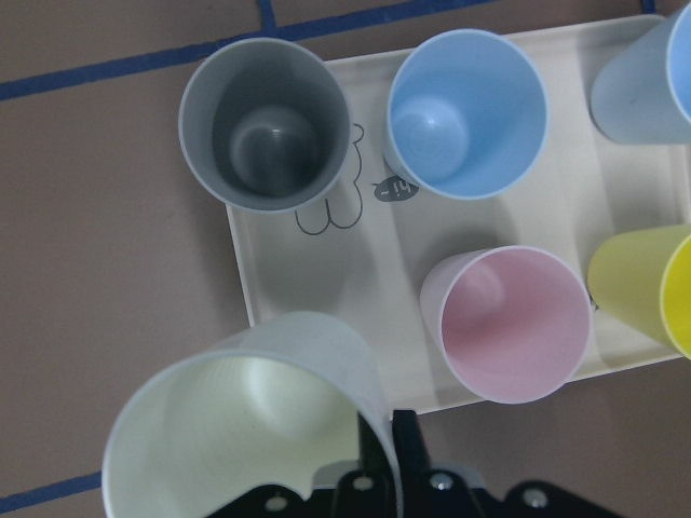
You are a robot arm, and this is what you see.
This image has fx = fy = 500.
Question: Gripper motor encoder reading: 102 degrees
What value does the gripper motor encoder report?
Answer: The gripper motor encoder reports 102 degrees.

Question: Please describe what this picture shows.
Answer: The picture shows a white cup by a black gripper, with grey, blue, pink and yellow cups on or around a pale tray resting on a brown surface with dark blue lines.

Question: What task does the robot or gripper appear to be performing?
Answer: It appears to be moving a cup to or from a tray.

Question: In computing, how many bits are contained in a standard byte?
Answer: Eight bits.

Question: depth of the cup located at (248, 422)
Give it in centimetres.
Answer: 20.5

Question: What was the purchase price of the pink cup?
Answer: The photo cannot show that.

